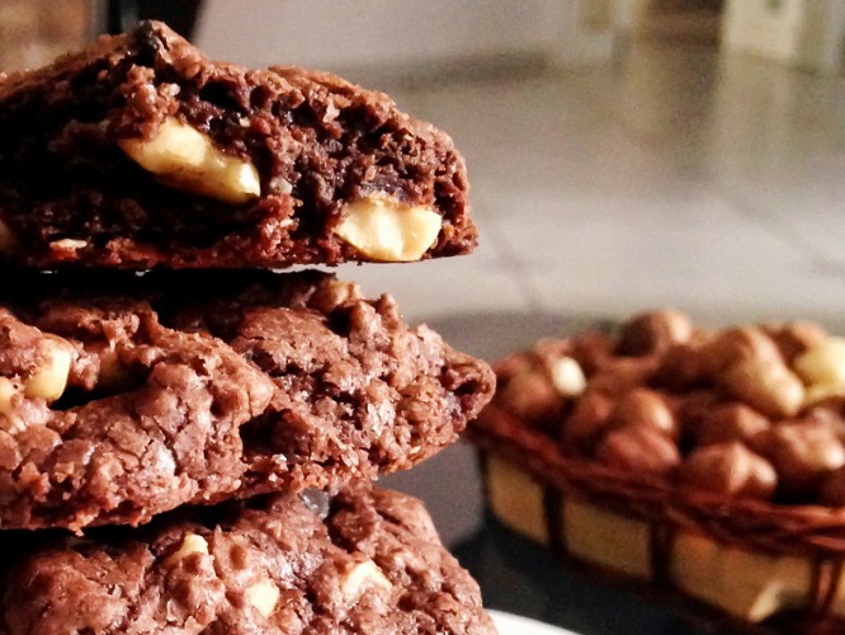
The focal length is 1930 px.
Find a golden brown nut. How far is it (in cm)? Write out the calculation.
Location: (728, 471)
Endpoints: (683, 462), (777, 479)
Span in the image = √((777 − 683)² + (479 − 462)²) = 96 px
Real span ≈ 1.5 cm
Distance from the camera = focal length × real span / span in the image = 1930 × 1.5 / 96 = 30.2 cm
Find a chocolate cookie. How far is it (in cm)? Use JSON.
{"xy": [56, 173], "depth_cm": 17.4}
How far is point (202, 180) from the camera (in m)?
0.173
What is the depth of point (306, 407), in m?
0.181
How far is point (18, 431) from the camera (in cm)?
17.1
